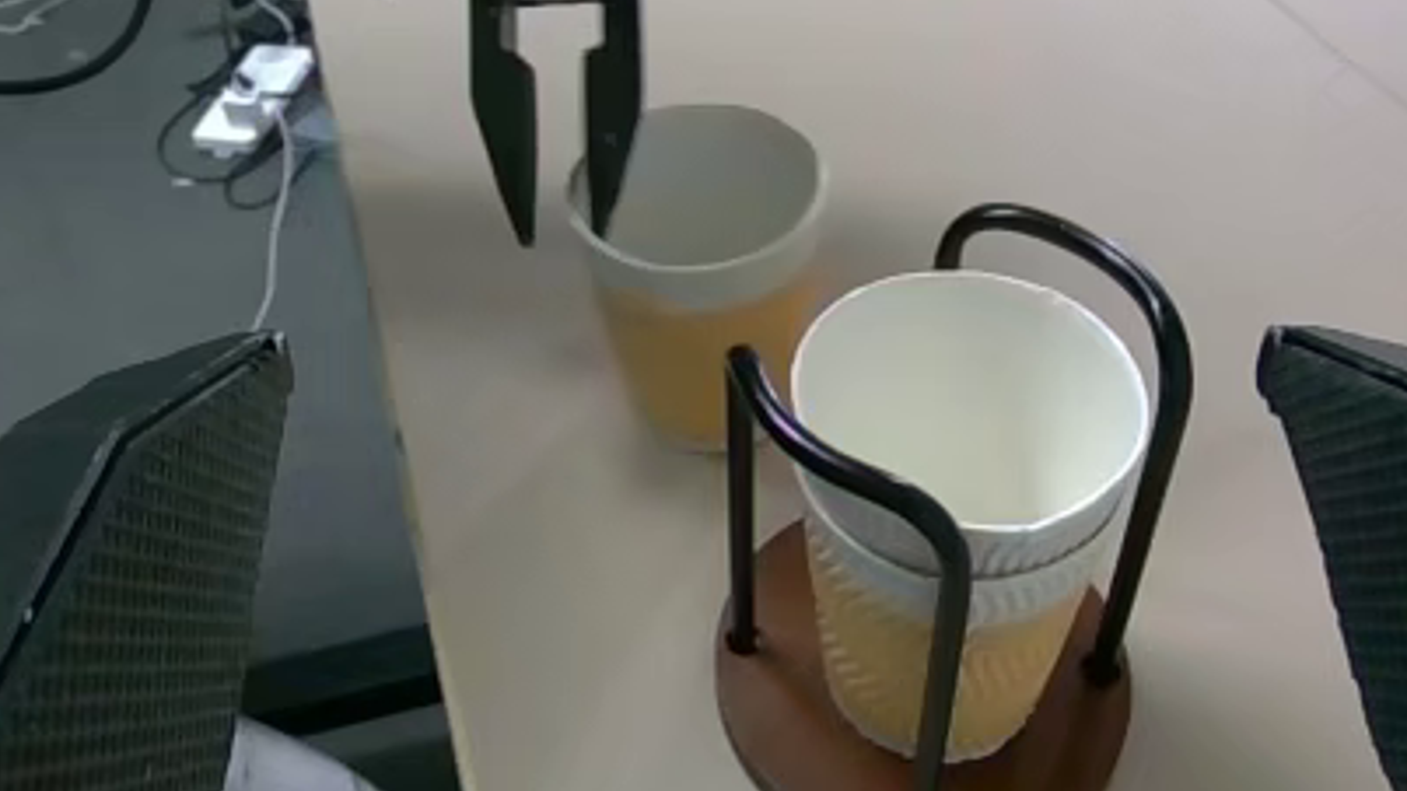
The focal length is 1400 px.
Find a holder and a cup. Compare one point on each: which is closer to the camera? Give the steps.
Holder: pixel (824, 775), depth ≈ 32.9 cm
Cup: pixel (705, 211), depth ≈ 41.6 cm
Compare the depths: 32.9 < 41.6
Answer: holder
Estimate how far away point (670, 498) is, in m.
0.405
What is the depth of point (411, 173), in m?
0.529
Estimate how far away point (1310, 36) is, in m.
0.563
